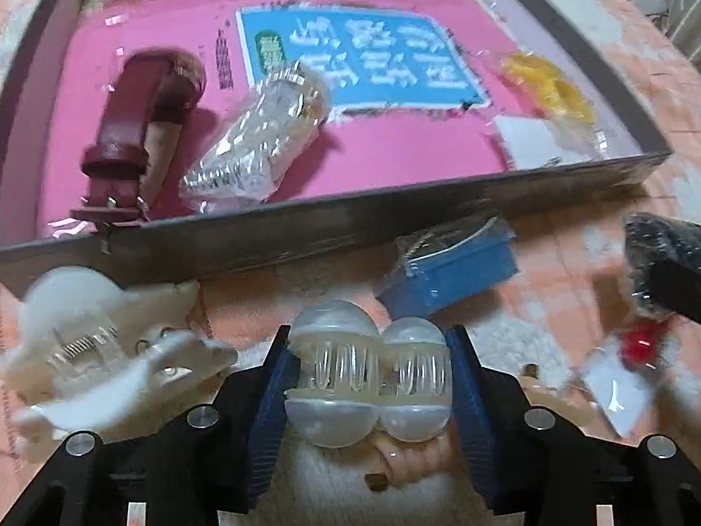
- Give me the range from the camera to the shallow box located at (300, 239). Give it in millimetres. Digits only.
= 122
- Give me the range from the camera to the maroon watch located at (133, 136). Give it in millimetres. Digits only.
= 91
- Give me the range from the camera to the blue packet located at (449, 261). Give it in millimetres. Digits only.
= 128
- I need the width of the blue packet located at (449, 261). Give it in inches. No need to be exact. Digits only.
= 1
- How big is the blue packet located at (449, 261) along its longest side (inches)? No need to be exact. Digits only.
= 2
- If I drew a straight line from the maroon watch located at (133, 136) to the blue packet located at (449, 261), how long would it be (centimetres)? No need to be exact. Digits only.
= 10
